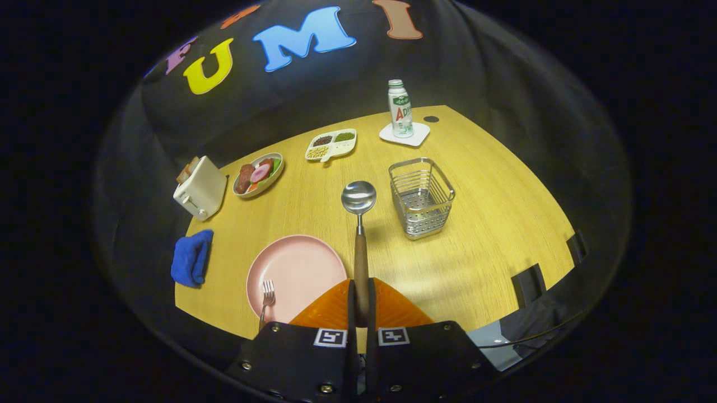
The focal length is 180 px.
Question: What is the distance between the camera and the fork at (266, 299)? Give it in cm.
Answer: 24.9 centimeters

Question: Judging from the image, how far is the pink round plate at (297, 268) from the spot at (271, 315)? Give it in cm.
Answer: 11.1 centimeters

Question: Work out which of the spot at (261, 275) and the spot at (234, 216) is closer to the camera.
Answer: The spot at (261, 275)

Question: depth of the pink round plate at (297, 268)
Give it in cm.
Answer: 28.5 centimeters

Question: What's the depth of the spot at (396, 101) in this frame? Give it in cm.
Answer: 39.6 centimeters

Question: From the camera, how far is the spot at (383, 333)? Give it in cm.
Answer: 6.4 centimeters

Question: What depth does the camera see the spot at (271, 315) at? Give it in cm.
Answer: 23.2 centimeters

